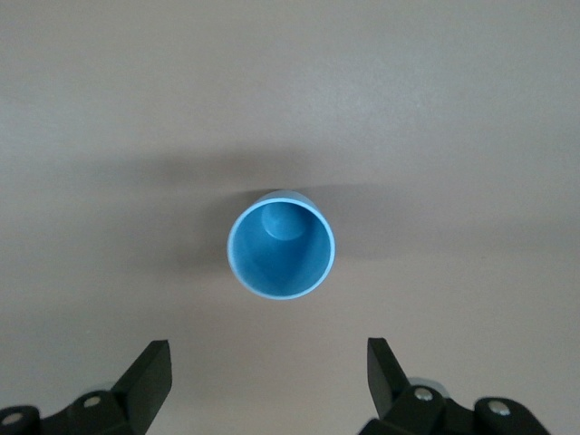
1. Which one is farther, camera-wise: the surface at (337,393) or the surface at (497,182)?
the surface at (337,393)
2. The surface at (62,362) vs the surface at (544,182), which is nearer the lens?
the surface at (544,182)
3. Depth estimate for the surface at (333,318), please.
38.4 cm
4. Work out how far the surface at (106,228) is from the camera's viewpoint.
36.6 cm
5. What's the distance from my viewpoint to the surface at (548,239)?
35.7 cm
